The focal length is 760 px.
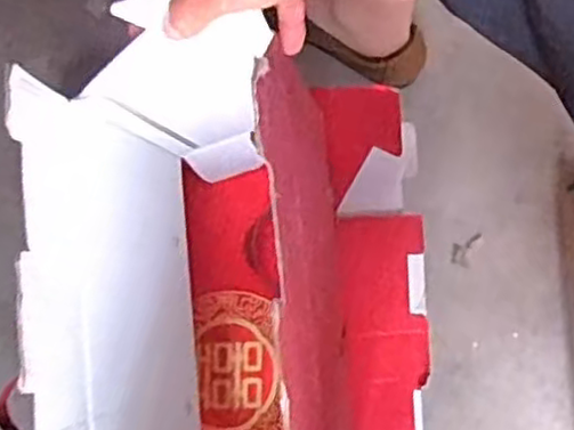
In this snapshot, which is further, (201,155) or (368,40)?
(368,40)

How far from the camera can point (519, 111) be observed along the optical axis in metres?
0.76

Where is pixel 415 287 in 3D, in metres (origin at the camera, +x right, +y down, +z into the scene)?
(0.111, 0.063, 0.654)

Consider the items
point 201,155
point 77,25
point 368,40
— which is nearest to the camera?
point 201,155

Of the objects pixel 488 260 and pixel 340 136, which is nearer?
pixel 340 136

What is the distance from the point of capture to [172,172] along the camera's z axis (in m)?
0.61

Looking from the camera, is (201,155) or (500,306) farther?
(500,306)

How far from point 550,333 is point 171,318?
369mm

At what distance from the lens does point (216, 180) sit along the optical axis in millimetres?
671

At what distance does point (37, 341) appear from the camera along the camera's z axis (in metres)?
0.37

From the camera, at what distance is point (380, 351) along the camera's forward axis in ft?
2.11

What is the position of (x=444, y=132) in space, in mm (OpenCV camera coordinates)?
(162, -84, 768)

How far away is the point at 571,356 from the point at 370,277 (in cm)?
23.0

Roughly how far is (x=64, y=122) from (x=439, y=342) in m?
0.44

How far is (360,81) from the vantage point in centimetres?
78.8

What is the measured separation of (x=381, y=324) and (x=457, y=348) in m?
0.13

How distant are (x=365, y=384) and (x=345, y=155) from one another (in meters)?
0.20

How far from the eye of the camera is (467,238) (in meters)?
0.75

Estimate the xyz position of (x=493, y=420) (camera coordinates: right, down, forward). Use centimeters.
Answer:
(19.6, 19.5, 72.1)

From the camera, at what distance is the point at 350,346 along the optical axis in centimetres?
64.2

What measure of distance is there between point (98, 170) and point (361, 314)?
266 mm

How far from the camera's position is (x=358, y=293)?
0.65 metres

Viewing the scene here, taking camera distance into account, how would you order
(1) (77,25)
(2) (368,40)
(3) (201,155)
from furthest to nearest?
(1) (77,25) → (2) (368,40) → (3) (201,155)
